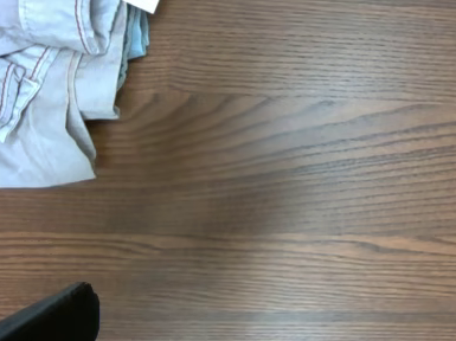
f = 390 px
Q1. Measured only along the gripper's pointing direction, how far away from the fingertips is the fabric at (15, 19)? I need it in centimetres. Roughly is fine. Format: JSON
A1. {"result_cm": 17}

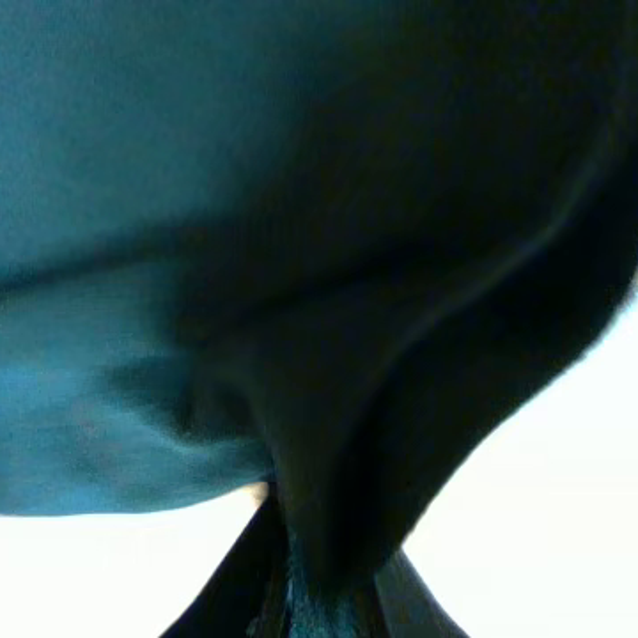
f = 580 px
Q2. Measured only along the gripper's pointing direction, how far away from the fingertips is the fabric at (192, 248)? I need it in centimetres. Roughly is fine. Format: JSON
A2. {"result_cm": 2}

